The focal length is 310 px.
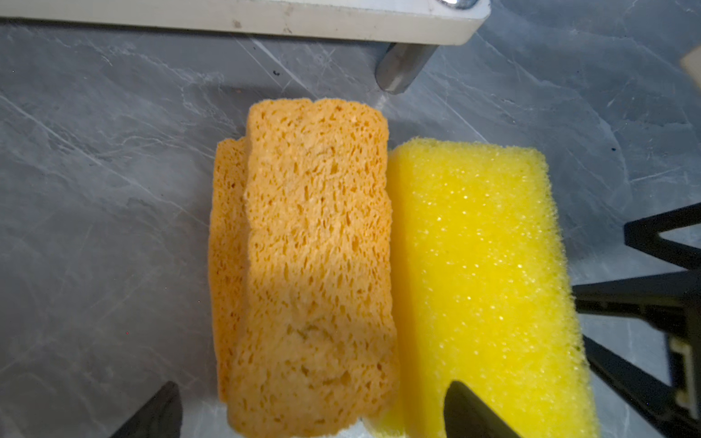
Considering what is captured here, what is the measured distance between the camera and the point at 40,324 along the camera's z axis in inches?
4.76

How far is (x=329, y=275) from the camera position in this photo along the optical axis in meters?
0.11

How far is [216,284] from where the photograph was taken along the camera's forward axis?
0.403 ft

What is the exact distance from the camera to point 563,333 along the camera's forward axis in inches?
5.08

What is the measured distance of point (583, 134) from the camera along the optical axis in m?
0.26

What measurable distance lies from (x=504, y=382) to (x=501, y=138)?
169 mm

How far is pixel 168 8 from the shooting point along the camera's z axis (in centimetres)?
11.3

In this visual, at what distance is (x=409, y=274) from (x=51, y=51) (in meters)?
0.21

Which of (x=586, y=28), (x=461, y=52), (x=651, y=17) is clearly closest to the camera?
(x=461, y=52)

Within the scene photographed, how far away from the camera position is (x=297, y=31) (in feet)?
0.45

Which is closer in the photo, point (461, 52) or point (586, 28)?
point (461, 52)

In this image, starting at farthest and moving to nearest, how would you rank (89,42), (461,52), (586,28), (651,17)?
1. (651,17)
2. (586,28)
3. (461,52)
4. (89,42)

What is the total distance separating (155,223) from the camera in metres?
0.15

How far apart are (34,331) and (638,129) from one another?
16.88 inches

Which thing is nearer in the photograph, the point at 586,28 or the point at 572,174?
the point at 572,174

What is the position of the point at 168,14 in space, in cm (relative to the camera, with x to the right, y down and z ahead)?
(-7.3, -7.6, 11.5)

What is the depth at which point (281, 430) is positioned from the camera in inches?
3.69

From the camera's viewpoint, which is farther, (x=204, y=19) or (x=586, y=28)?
(x=586, y=28)

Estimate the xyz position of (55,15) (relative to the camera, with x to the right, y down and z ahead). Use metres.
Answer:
(-0.111, -0.072, 0.104)

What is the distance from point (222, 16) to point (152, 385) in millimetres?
156

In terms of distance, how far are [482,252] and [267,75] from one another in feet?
0.50

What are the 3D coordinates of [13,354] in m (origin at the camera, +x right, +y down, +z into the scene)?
(-0.147, 0.055, 0.115)

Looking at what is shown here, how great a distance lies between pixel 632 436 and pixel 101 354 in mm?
310
